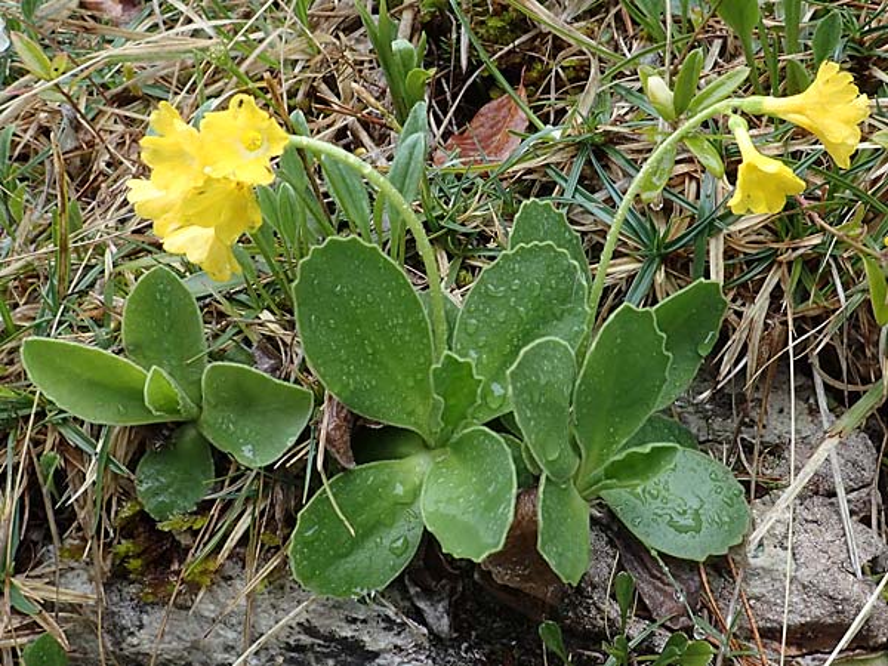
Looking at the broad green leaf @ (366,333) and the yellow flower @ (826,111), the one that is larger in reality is the broad green leaf.
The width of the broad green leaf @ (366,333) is 3 centimeters.
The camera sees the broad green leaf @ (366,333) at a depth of 37 centimeters.
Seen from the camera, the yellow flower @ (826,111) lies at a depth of 36 centimeters.
